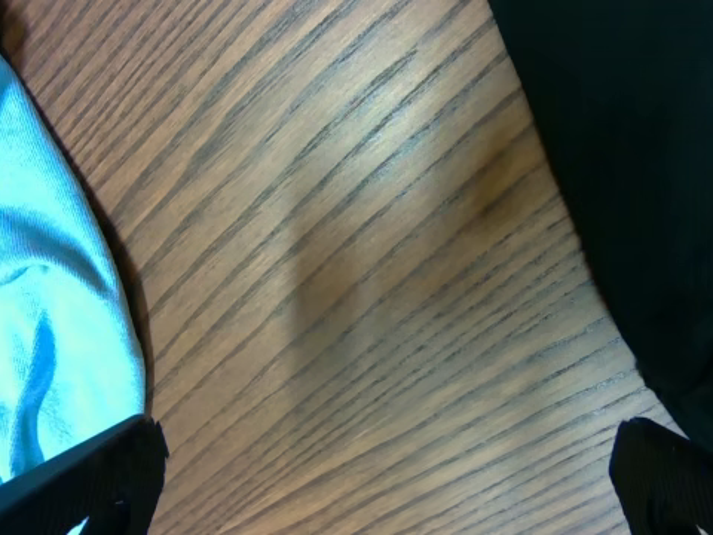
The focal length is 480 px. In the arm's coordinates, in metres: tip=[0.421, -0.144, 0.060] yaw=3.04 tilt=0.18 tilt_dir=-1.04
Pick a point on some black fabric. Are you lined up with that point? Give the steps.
Black fabric: at (697, 95)
Going straight down, the gripper lands at: (410, 315)
Gap right in the picture ≈ 0.075 m
Gap up in the picture ≈ 0.068 m
Picture right, in the arm's axes = (cos(yaw), sin(yaw)) = (cos(3.04), sin(3.04)) = (-0.995, 0.101)
Picture up, in the arm's axes = (-sin(yaw), cos(yaw)) = (-0.101, -0.995)
Move = gap right · picture right + gap up · picture up = 0.075 · (-0.995, 0.101) + 0.068 · (-0.101, -0.995) = (-0.081, -0.060) m
Goal = tip + move = (0.421, -0.144) + (-0.081, -0.060) = (0.340, -0.204) m
Length of the move = √((-0.081)² + (-0.060)²) = 0.101 m
Lined up (within 0.02 m)? 0.101 ≥ 0.02, so no
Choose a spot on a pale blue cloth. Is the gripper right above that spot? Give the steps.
Pale blue cloth: at (30, 364)
Going straight down, the gripper lands at: (410, 315)
Gap right in the picture ≈ -0.146 m
Gap up in the picture ≈ -0.029 m
Picture right, in the arm's axes = (cos(yaw), sin(yaw)) = (cos(3.04), sin(3.04)) = (-0.995, 0.101)
Picture up, in the arm's axes = (-sin(yaw), cos(yaw)) = (-0.101, -0.995)
Move = gap right · picture right + gap up · picture up = -0.146 · (-0.995, 0.101) + (-0.029) · (-0.101, -0.995) = (0.148, 0.014) m
Goal = tip + move = (0.421, -0.144) + (0.148, 0.014) = (0.569, -0.130) m
Length of the move = √(0.148² + 0.014²) = 0.149 m
Lined up (within 0.02 m)? 0.149 ≥ 0.02, so no
